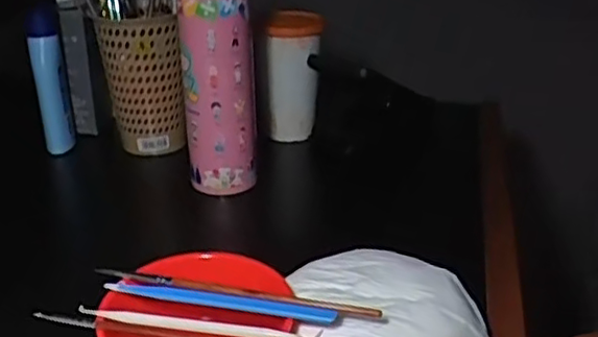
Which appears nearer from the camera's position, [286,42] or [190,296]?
[190,296]

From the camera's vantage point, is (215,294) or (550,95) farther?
(550,95)

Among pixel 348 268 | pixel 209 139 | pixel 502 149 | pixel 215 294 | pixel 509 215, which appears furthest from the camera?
pixel 509 215

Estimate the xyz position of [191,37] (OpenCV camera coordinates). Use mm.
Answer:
(-89, -109, 554)

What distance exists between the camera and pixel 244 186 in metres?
0.613

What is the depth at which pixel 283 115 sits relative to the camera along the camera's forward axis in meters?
0.703

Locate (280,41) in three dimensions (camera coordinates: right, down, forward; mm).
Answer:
(-18, -124, 656)

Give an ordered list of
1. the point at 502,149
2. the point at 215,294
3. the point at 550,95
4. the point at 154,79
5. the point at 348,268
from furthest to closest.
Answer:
the point at 502,149 → the point at 550,95 → the point at 154,79 → the point at 348,268 → the point at 215,294

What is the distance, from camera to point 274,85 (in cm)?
68.5

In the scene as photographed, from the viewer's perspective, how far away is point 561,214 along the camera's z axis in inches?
41.87

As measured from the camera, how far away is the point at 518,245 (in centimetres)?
108.6

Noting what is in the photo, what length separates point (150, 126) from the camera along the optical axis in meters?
0.676

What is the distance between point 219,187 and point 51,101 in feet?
0.682

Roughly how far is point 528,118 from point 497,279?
0.352 metres

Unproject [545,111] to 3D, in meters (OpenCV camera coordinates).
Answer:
(0.313, -0.073, 0.867)

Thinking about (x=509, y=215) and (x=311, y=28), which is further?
(x=509, y=215)

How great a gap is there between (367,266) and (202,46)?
0.772 feet

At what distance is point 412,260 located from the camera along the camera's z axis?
44.2cm

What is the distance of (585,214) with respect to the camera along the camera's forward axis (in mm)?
1074

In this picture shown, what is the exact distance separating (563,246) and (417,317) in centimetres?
78.4

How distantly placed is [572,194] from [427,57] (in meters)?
0.334

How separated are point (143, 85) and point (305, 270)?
1.011ft

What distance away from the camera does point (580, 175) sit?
101.1cm
